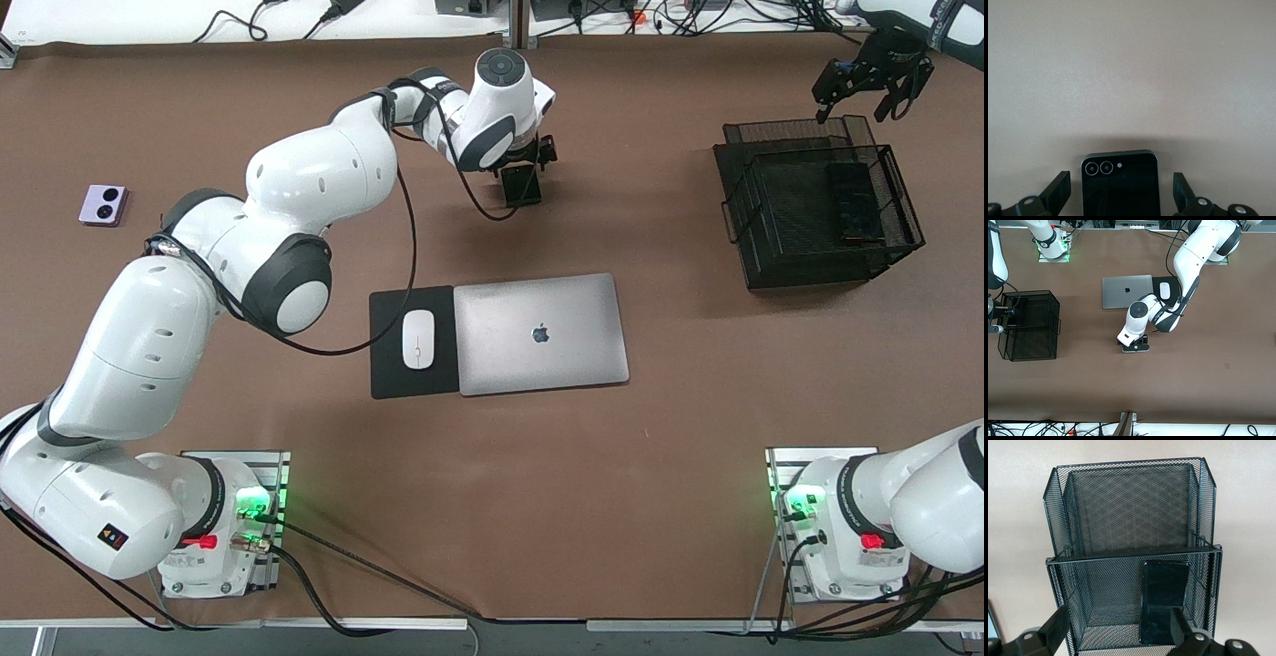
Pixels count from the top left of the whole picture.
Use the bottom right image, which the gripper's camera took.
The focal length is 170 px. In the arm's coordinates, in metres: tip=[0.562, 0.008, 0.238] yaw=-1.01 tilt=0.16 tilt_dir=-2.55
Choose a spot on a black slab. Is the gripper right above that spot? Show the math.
Black slab: pixel (1163, 602)
Where the gripper would land: (1126, 547)
Gap right in the picture: about 0.060 m
Gap up in the picture: about -0.057 m
Picture right, in the arm's axes = (cos(yaw), sin(yaw)) = (cos(-1.01), sin(-1.01)) = (0.532, -0.847)
Picture up, in the arm's axes = (-sin(yaw), cos(yaw)) = (0.847, 0.532)
Move = gap right * picture right + gap up * picture up = 0.060 * (0.532, -0.847) + (-0.057) * (0.847, 0.532) = (-0.016, -0.081) m
Target = tip + move = (0.562, 0.008) + (-0.016, -0.081) = (0.546, -0.073) m
Distance to move = sqrt((-0.016)^2 + (-0.081)^2) = 0.083 m
Lined up (within 0.02 m)? 0.083 >= 0.02, so no
